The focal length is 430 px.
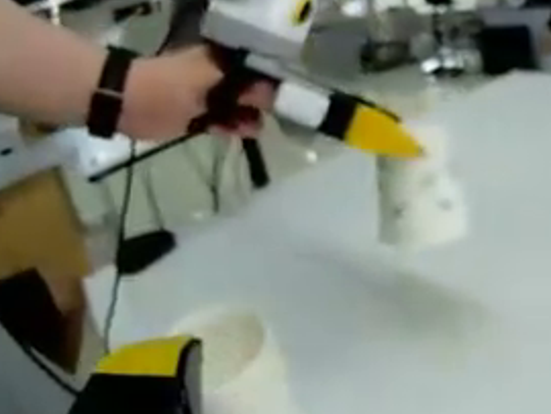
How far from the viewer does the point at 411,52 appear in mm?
4656

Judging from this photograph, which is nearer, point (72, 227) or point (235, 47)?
point (235, 47)

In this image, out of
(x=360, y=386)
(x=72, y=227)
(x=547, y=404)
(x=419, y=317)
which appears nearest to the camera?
(x=547, y=404)

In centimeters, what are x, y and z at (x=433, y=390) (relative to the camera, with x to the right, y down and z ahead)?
(10.6, 13.9, 28.5)

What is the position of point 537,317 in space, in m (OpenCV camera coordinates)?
(0.211, 0.100, 0.306)

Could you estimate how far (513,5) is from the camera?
3921 mm

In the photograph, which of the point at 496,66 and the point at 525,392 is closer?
the point at 525,392

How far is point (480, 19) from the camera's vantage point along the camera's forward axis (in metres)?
3.97

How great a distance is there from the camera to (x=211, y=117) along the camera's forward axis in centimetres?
35.4

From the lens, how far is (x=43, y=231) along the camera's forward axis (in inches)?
69.87

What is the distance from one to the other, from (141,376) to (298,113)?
0.21 meters

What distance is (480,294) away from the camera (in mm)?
358

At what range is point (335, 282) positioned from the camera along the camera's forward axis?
447mm

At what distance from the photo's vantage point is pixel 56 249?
181.4 cm

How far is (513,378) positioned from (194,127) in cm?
31.2

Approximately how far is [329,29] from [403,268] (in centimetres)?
484.2

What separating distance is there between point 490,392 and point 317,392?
132mm

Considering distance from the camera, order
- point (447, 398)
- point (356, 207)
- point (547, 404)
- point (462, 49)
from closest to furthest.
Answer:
point (547, 404) → point (447, 398) → point (356, 207) → point (462, 49)

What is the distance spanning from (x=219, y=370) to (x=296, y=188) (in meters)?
0.47

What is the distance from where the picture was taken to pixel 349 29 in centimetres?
472.8

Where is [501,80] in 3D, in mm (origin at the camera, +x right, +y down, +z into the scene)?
(603, -345, 1025)

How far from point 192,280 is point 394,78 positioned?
4631 millimetres

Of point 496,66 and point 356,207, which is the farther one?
point 496,66
